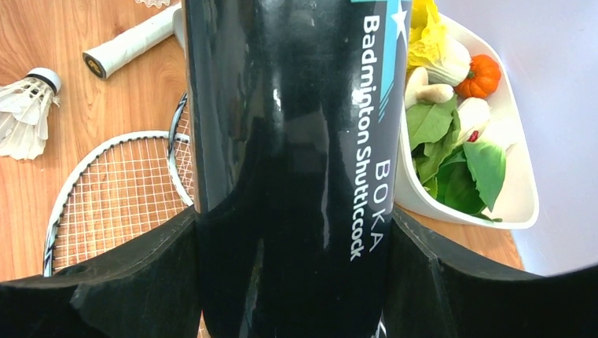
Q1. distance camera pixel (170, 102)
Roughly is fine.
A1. The camera is 38 centimeters from pixel (170, 102).

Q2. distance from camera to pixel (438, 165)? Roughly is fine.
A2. I'd say 44 centimeters.

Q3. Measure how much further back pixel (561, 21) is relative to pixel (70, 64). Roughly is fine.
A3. Something like 20 centimeters.

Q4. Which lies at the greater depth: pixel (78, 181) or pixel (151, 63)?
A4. pixel (151, 63)

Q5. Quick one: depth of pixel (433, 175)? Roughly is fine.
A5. I'd say 43 centimeters.

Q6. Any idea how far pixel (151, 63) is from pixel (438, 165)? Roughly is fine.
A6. Estimated: 37 centimeters.

